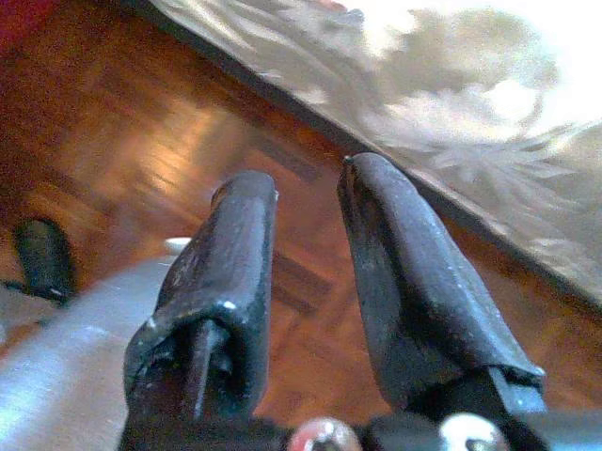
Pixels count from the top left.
The estimated depth of the wood floor located at (142, 140) from the camera is 63.3 centimetres.
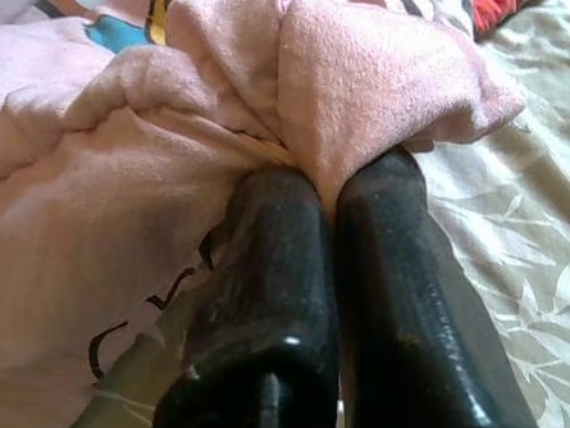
The estimated depth of the surface at (528, 210) from the camera is 34.1 centimetres.
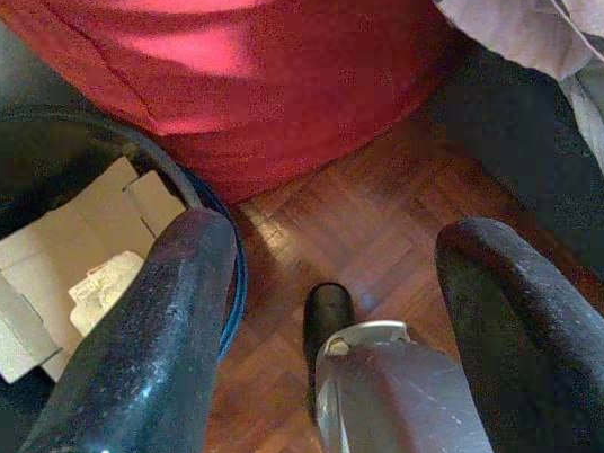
The estimated depth of the wooden floor located at (381, 191) from the camera is 66.2 centimetres.
